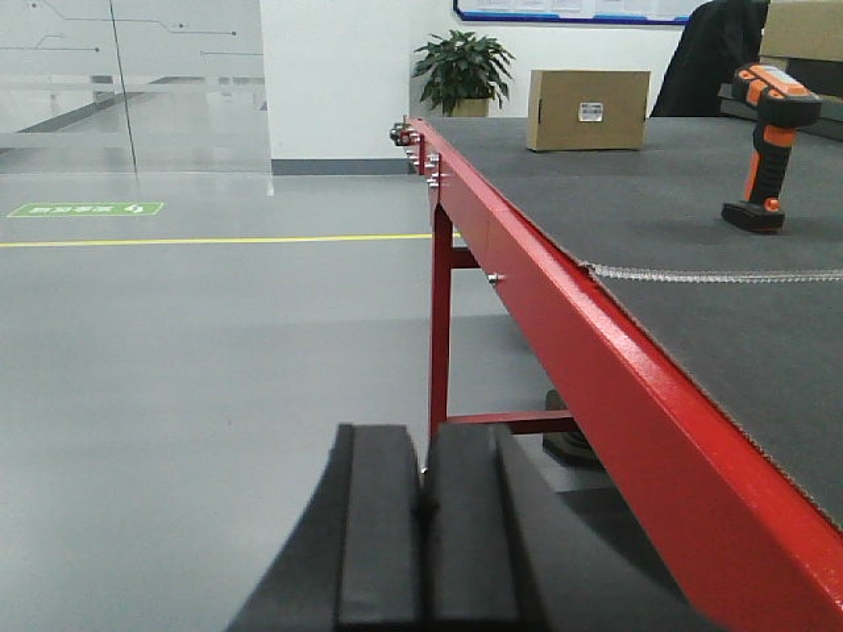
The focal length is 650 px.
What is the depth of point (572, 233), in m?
0.768
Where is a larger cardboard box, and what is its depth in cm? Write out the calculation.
Location: (581, 108)
Opposite edges: (529, 110), (645, 112)
Span in the image = √((645 - 529)² + (112 - 110)²) = 116 px
True span ≈ 23.0 cm
Depth = focal length × true span / span in the image = 650 × 23.0 / 116 = 128.9 cm
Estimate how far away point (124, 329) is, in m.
2.137
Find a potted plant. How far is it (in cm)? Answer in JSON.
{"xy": [466, 65], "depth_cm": 398.3}
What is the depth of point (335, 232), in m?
3.136
